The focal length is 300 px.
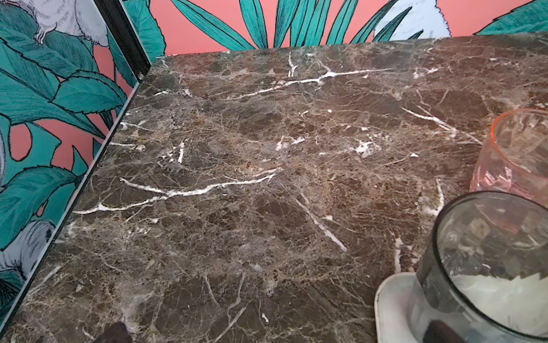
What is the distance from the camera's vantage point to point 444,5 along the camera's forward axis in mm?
508

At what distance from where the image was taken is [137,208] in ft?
1.338

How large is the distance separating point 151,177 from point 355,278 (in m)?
0.302

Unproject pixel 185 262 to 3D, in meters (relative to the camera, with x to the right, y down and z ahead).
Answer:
(-0.103, 0.098, 0.354)

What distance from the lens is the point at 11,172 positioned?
39.7cm

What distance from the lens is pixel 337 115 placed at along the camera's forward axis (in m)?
0.456

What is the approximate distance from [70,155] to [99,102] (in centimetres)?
11.5

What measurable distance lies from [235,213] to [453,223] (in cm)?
24.8

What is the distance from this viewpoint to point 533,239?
0.193m

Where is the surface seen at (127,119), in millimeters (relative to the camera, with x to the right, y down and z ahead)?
(-252, -84, 518)

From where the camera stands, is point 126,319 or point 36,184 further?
point 36,184

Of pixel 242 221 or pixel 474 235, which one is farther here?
pixel 242 221

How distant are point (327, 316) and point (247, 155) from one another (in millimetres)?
224

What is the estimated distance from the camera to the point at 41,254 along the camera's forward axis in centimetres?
44.2

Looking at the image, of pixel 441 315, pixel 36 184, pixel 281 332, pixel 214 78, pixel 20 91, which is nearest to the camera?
pixel 441 315

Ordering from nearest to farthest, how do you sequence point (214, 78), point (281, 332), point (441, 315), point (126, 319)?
point (441, 315) < point (281, 332) < point (126, 319) < point (214, 78)

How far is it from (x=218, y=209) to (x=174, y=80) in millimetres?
297

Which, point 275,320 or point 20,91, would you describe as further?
point 20,91

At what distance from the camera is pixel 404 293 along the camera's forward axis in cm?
29.7

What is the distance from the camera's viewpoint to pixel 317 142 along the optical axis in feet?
1.417

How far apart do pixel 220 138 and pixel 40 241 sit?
0.296 metres

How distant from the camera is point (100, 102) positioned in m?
0.554

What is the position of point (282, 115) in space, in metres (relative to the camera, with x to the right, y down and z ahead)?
(0.013, -0.084, 0.474)
